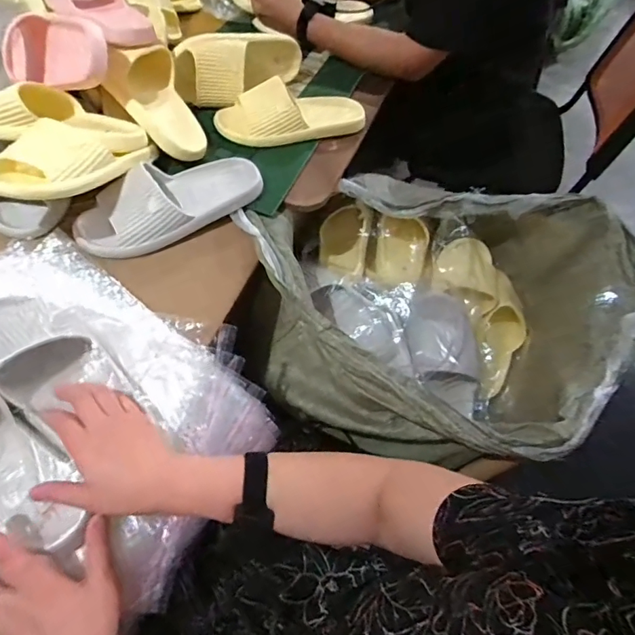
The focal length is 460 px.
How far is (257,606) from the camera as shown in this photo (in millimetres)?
471

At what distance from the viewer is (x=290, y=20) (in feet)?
3.166

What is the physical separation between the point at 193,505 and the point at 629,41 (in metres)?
1.801

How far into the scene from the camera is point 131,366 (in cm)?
51.8

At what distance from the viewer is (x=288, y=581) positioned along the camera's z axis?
1.585 ft

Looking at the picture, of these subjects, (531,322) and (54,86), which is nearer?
(54,86)

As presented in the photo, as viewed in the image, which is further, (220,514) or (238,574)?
(238,574)

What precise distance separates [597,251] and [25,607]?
34.87 inches

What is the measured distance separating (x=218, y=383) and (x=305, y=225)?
0.422 m

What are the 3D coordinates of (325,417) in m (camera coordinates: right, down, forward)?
(0.011, 0.146, 0.677)

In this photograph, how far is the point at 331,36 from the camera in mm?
973

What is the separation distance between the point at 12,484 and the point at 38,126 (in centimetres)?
45.4

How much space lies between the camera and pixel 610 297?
68.3cm

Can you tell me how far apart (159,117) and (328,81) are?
1.542ft

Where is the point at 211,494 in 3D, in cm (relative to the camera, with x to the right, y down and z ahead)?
(-9.8, 16.4, 43.0)

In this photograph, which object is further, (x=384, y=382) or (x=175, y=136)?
(x=175, y=136)

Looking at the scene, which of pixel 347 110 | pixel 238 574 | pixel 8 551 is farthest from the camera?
pixel 347 110

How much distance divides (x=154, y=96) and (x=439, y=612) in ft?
2.616

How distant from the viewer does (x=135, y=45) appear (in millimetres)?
699

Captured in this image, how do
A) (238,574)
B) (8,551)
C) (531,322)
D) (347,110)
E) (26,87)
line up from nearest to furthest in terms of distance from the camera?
(8,551) < (238,574) < (26,87) < (347,110) < (531,322)

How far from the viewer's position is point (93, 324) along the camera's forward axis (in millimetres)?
528

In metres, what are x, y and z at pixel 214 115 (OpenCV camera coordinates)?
(-0.179, -0.349, 0.802)

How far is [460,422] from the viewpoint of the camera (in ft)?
1.813
